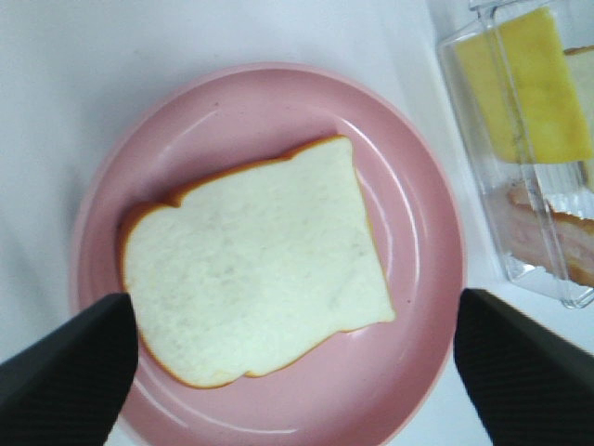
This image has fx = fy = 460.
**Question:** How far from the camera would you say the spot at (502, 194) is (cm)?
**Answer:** about 29.9 cm

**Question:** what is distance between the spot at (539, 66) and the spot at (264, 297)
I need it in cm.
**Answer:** about 18.4 cm

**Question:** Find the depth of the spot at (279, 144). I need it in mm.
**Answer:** about 248 mm

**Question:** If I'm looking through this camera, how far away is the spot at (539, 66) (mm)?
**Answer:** about 239 mm

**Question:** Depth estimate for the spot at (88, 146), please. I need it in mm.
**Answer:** about 216 mm

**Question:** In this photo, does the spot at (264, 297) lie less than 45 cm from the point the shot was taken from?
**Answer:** yep

